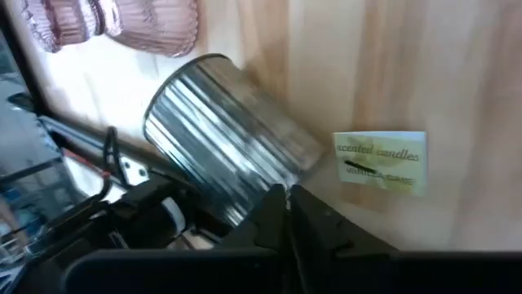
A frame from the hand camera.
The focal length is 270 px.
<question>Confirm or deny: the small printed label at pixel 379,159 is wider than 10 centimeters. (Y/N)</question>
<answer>N</answer>
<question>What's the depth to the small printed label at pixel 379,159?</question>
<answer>0.179 meters</answer>
